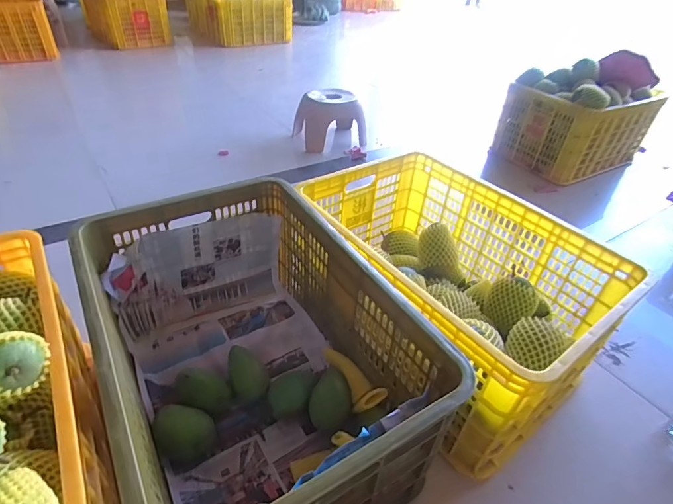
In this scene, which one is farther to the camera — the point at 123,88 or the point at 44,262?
the point at 123,88

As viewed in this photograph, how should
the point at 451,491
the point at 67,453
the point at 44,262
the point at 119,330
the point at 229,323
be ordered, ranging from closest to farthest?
1. the point at 67,453
2. the point at 44,262
3. the point at 451,491
4. the point at 119,330
5. the point at 229,323

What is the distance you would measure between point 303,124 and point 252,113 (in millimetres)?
353

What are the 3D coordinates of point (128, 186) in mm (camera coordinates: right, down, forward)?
(-684, -214, 1332)

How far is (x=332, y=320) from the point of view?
0.815 meters

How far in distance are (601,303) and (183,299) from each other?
86.7 centimetres

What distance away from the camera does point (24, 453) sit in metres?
0.445

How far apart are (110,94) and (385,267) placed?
7.295 feet

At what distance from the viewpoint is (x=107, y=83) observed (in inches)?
93.48

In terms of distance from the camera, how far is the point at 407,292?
641mm

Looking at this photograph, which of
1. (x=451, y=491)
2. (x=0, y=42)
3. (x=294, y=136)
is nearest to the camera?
(x=451, y=491)

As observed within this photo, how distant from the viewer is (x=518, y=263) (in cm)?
90.9

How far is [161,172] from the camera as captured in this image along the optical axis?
144.1 centimetres

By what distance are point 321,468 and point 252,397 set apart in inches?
12.06

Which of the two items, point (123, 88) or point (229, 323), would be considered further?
point (123, 88)

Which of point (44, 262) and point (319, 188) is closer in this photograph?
point (44, 262)

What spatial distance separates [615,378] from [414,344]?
23.09 inches

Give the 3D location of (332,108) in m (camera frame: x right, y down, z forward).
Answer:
(-0.017, -0.558, 1.571)

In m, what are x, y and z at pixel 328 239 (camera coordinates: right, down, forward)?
(-0.015, -0.023, 0.720)

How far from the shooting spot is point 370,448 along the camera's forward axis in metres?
0.431

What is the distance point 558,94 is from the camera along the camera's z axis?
141.7 cm

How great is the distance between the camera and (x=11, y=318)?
552mm

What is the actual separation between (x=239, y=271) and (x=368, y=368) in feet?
1.269
